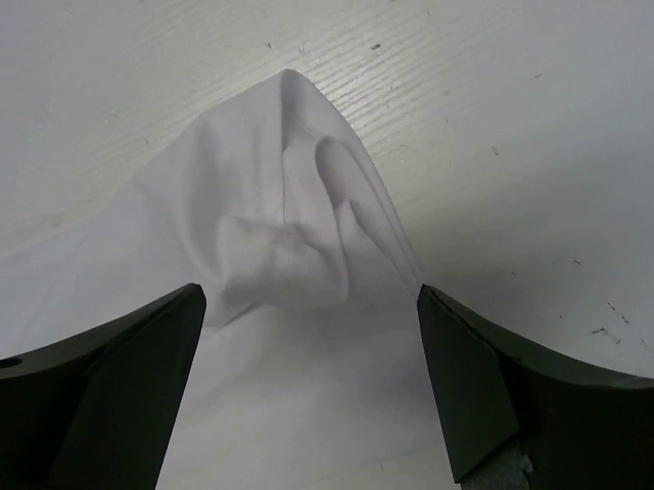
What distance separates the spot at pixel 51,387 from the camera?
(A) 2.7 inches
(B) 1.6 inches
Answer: (A) 2.7 inches
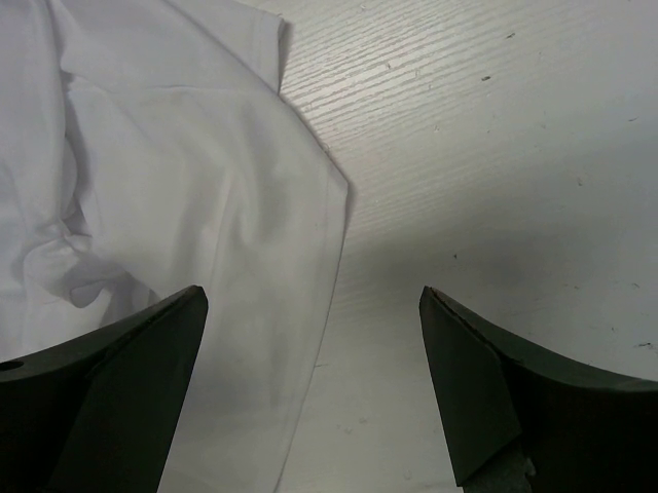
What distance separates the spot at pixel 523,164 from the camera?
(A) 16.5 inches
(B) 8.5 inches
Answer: (B) 8.5 inches
